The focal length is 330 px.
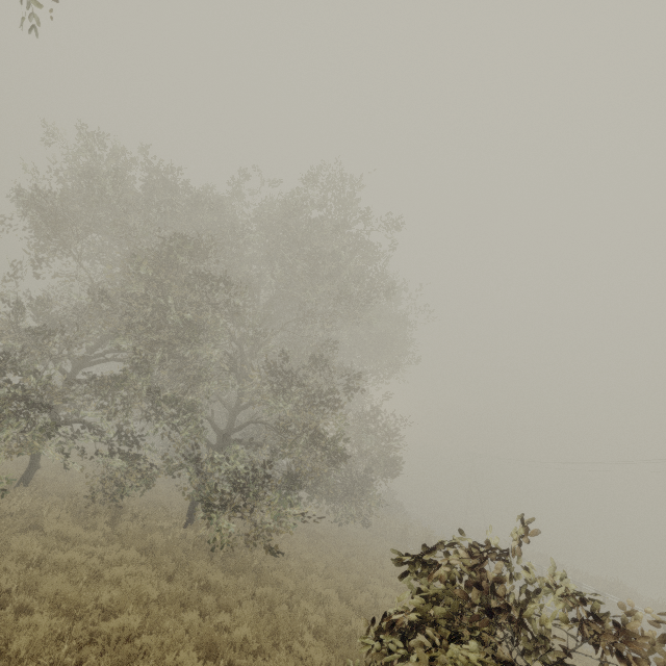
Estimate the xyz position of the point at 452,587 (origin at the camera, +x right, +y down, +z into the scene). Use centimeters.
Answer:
(148, 316, 414)

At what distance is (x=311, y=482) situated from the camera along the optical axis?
16.1 m

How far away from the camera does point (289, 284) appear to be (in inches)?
690

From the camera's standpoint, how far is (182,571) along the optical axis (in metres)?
9.80

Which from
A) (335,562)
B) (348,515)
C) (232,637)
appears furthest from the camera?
(348,515)

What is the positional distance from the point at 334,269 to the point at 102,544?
12557 millimetres

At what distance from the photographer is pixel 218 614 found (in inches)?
296

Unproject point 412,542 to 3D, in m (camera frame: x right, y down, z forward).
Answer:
(6.28, 16.54, 26.27)

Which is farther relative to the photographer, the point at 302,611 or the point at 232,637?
the point at 302,611

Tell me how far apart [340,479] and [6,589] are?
1525 cm

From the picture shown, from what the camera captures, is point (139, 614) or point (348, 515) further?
point (348, 515)

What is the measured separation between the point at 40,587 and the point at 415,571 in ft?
24.6

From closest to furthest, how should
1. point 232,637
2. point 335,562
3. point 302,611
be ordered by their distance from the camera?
1. point 232,637
2. point 302,611
3. point 335,562

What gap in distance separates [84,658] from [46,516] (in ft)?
23.0

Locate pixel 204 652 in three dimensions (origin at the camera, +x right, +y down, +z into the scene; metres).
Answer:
(-2.47, 6.14, 6.39)

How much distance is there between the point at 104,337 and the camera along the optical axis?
13.9 metres

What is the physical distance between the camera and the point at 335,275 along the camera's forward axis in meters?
15.5

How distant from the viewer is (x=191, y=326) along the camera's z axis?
11344 millimetres

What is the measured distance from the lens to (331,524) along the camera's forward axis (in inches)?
953

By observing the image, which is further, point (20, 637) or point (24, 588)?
point (24, 588)

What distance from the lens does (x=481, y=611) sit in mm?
4004

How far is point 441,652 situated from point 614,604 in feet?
105
